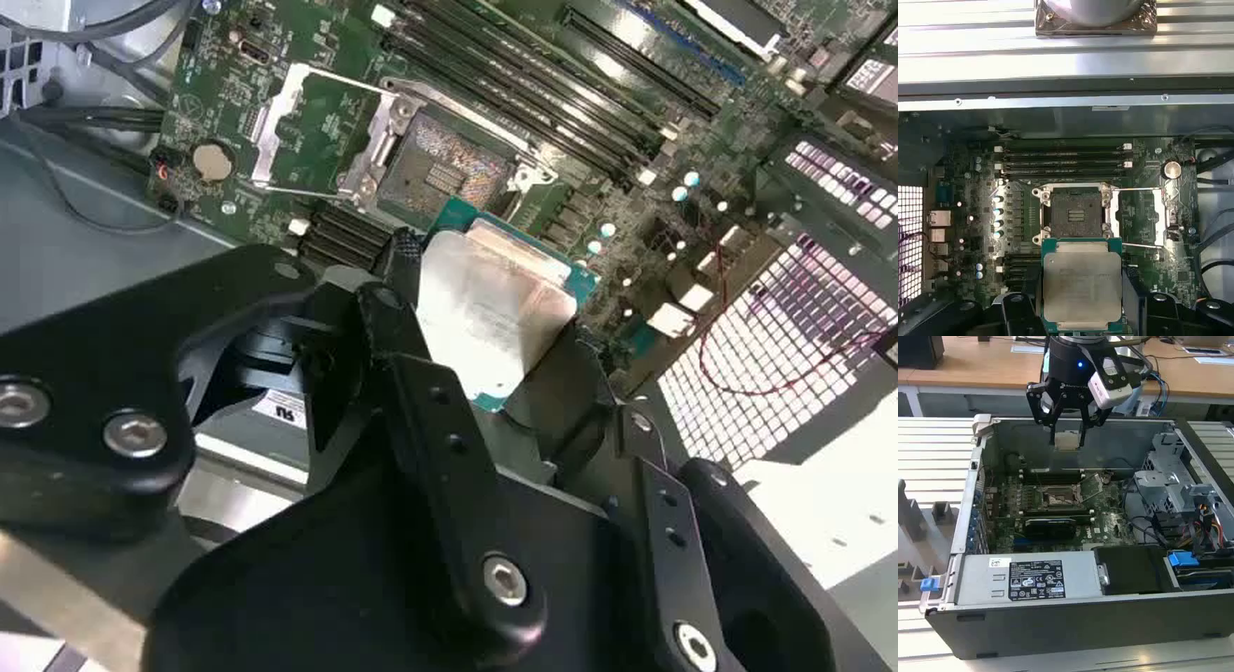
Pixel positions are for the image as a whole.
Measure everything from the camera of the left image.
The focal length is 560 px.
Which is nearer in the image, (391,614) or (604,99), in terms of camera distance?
(391,614)

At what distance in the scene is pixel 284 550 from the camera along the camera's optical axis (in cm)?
6.2

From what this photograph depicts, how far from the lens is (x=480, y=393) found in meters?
0.15

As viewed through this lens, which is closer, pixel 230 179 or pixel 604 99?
pixel 604 99

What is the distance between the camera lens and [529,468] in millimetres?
313

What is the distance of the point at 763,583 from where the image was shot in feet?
0.30

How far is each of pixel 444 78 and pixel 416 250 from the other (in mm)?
174

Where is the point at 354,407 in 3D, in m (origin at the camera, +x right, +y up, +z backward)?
(-0.016, -0.012, -0.096)

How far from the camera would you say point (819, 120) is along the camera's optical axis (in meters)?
0.22

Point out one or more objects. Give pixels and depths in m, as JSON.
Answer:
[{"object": "cpu cover", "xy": [274, 119], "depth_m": 0.243}]

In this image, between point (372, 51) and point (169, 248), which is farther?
point (169, 248)

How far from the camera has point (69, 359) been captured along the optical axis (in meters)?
0.07

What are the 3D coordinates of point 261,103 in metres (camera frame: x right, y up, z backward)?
(-0.095, 0.118, -0.283)

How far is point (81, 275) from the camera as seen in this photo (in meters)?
0.25

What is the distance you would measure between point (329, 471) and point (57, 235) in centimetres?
24.3

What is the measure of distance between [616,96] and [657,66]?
0.02m

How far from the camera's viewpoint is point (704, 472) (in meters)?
0.11

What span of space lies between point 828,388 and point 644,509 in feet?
0.63
